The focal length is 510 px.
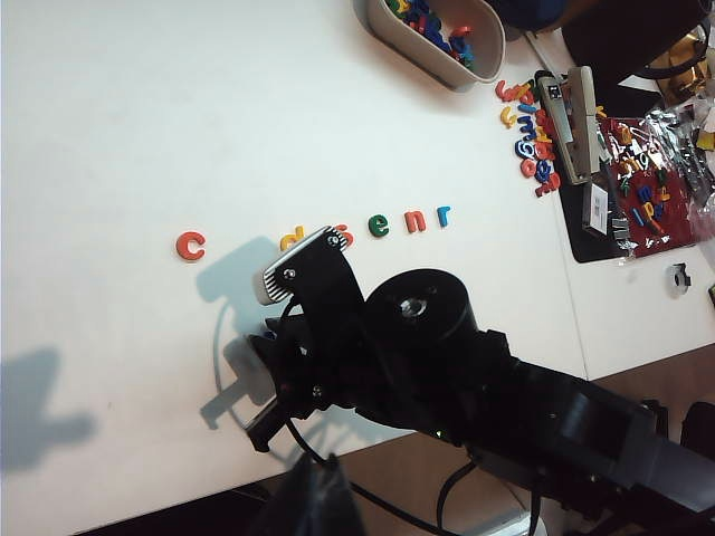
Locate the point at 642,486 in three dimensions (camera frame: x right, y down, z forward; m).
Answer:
(0.135, 0.106, 0.249)

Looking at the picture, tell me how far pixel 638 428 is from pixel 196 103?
0.420m

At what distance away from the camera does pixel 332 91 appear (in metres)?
0.539

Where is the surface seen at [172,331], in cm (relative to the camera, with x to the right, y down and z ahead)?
(-15.7, 5.0, 41.1)

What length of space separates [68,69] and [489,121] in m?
0.478

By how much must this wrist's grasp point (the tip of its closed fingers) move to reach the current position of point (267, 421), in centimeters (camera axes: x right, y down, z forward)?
(-5.7, 6.3, 24.1)

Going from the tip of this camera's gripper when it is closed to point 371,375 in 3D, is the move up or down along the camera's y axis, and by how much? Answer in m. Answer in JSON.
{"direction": "down", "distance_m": 0.033}

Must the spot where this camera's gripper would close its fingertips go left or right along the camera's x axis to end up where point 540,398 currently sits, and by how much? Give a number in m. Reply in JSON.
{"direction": "right", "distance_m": 0.105}

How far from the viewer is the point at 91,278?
38.6 centimetres

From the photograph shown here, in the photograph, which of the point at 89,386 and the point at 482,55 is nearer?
the point at 89,386

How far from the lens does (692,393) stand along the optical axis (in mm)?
2292

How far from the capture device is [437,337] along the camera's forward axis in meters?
0.257

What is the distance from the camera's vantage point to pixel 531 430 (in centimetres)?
26.9

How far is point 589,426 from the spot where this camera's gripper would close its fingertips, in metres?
0.215

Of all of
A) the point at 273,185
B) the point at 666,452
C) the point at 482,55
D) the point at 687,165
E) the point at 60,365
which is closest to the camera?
the point at 666,452

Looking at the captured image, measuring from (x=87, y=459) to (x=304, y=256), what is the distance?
0.216m

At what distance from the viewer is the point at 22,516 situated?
0.339m

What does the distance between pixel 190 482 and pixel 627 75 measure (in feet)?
2.738

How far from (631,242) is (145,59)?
69.9cm

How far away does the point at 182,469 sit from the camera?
15.64 inches

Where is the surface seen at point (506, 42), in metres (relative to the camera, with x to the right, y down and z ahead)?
(0.196, -0.318, 0.716)

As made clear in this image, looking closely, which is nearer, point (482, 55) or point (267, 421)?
point (267, 421)

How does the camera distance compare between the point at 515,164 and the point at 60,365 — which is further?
the point at 515,164

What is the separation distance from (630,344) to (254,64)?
0.636 meters

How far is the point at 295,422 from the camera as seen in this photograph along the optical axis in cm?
45.3

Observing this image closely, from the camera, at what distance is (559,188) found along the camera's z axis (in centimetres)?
72.0

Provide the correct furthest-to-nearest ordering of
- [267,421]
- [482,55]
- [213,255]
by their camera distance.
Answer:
1. [482,55]
2. [213,255]
3. [267,421]
